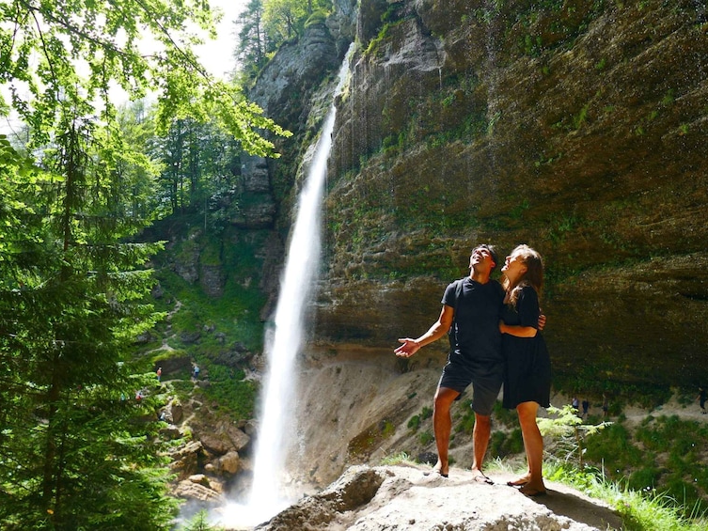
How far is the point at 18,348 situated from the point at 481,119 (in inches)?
435

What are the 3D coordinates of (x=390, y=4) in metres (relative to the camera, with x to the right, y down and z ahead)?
(1.31, -9.40, 16.01)

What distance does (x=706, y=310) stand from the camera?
9.11m

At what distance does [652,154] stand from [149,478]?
395 inches

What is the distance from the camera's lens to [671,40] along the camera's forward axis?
7.48 meters

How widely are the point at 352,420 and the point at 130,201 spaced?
1336 centimetres

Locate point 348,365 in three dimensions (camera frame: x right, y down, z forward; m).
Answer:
(-0.27, 4.58, 20.44)

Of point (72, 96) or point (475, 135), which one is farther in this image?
point (475, 135)

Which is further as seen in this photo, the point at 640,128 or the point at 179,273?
the point at 179,273

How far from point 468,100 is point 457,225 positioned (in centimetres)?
356

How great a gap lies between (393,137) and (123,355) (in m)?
12.0

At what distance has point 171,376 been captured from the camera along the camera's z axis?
2265 cm

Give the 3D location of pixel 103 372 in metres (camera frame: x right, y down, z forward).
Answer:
(-3.15, 1.35, 5.57)

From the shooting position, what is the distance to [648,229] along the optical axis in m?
9.28

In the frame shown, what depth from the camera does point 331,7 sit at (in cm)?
3030

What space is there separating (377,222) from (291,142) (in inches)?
602

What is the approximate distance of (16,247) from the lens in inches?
203

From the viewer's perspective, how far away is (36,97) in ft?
20.7

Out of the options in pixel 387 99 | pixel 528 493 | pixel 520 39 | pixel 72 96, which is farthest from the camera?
pixel 387 99

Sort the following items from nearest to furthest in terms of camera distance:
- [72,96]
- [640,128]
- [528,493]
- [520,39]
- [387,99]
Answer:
[528,493]
[72,96]
[640,128]
[520,39]
[387,99]

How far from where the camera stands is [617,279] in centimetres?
1020

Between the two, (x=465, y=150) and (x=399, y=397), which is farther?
(x=399, y=397)

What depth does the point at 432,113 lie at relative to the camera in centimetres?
1346
